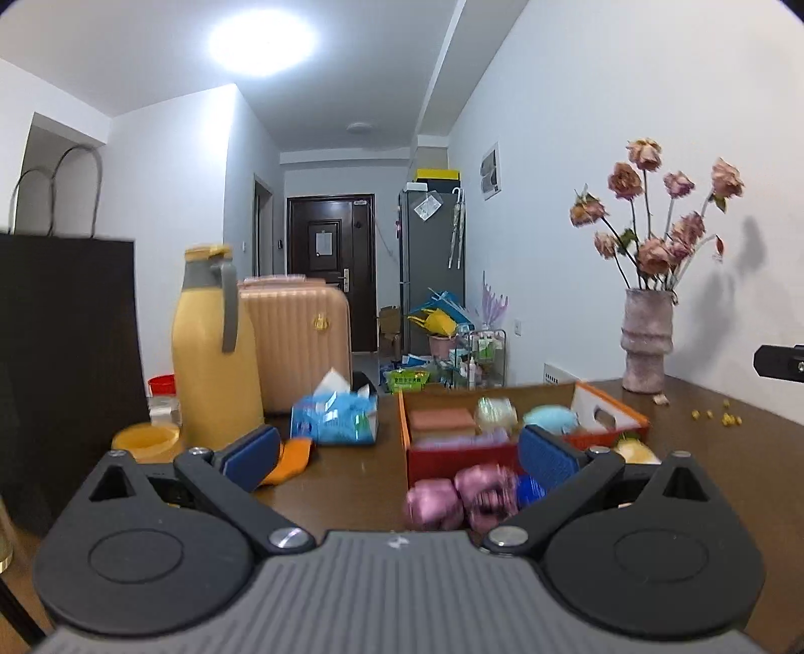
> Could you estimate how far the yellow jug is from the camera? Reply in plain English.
Depth: 484 mm.
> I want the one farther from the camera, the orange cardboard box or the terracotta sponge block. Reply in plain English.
The terracotta sponge block is the more distant one.
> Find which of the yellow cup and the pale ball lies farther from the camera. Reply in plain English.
Probably the pale ball.
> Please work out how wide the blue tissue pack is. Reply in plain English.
It measures about 84 mm.
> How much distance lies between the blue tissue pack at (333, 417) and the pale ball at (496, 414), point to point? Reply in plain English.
About 251 mm, straight-line.
